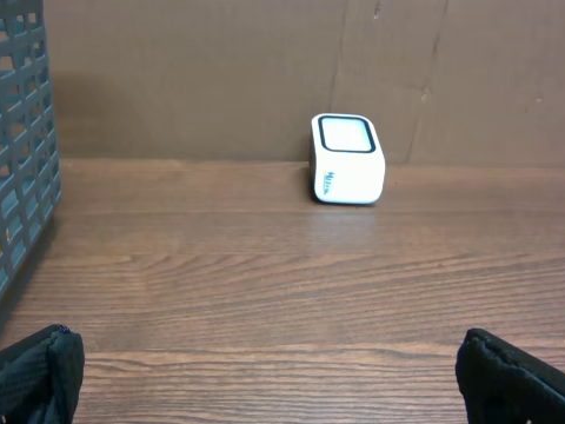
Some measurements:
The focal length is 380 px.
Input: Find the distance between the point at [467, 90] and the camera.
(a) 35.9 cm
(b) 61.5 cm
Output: b
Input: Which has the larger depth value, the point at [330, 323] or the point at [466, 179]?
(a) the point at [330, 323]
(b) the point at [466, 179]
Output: b
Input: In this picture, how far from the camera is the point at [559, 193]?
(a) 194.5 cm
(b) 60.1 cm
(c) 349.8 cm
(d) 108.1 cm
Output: b
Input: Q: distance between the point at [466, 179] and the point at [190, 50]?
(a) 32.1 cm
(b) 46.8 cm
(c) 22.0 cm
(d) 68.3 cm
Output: b
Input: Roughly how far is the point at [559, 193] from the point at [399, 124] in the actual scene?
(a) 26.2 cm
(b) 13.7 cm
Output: a
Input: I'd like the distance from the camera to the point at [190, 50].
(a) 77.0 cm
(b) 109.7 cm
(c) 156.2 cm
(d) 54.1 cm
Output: d
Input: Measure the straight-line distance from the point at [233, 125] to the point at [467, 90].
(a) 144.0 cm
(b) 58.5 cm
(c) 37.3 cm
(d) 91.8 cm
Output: c
